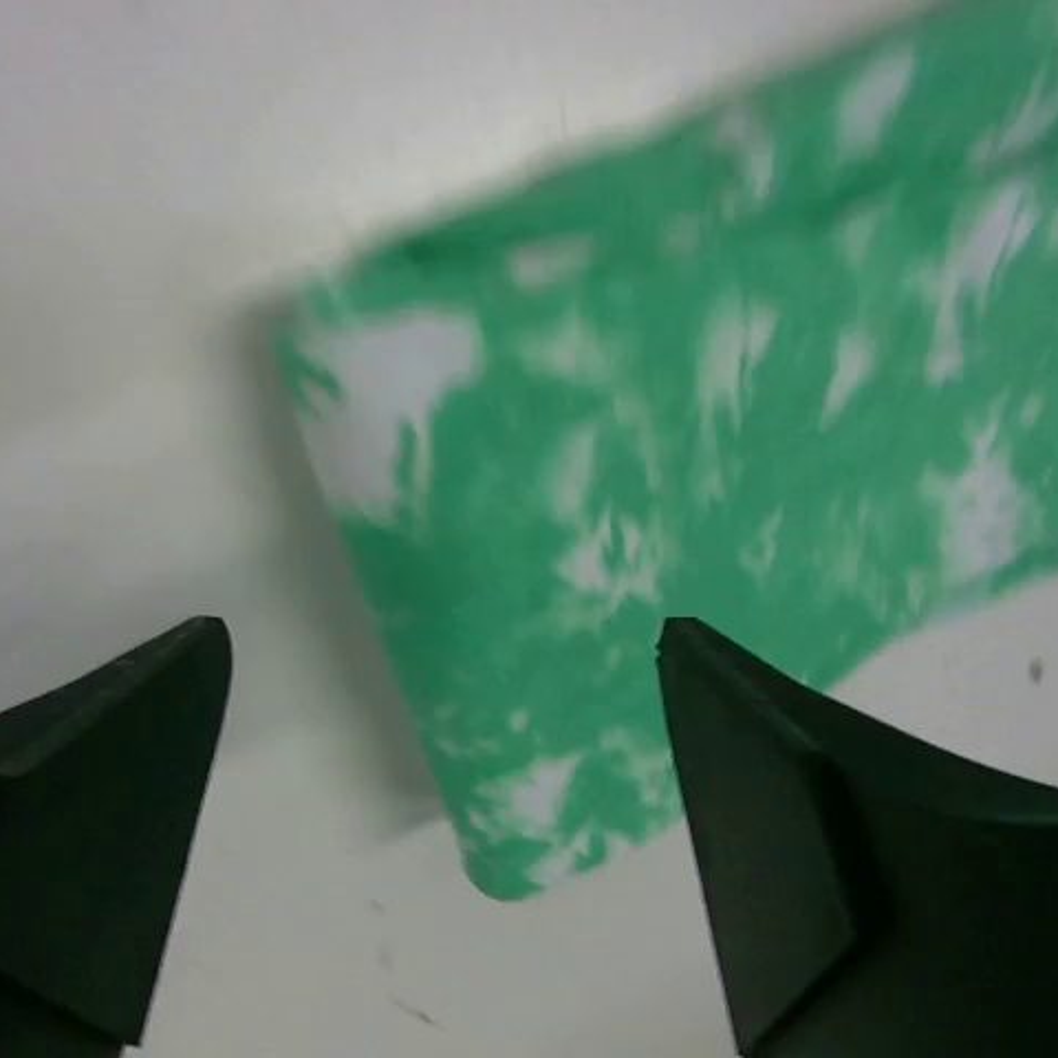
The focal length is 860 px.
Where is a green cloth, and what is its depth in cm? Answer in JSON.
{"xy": [801, 373], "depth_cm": 27.0}
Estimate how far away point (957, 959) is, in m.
0.061
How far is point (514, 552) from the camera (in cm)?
23.0
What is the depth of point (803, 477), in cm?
28.2
